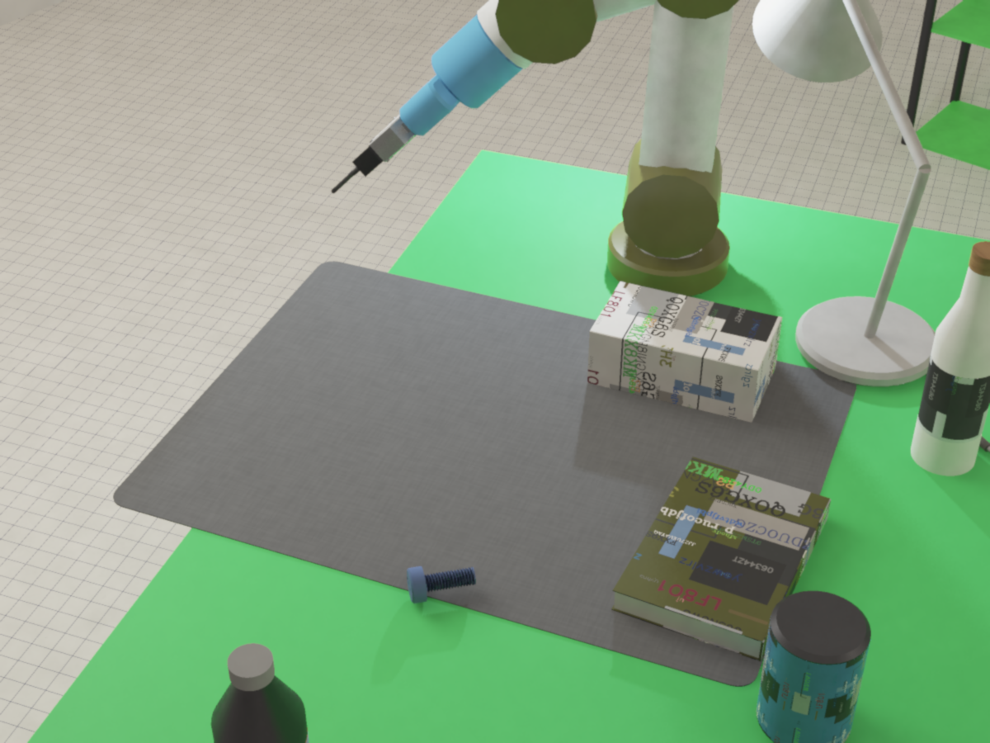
**Planning a pinch grasp on the book: how wide is it?**
0.13 metres

**How far off is the bolt from whoever took this picture?**
1.28 metres

**depth check: the bottle at (958, 378) vs the can, which is farther**
the bottle

**distance from camera to the book?**
1.30 metres

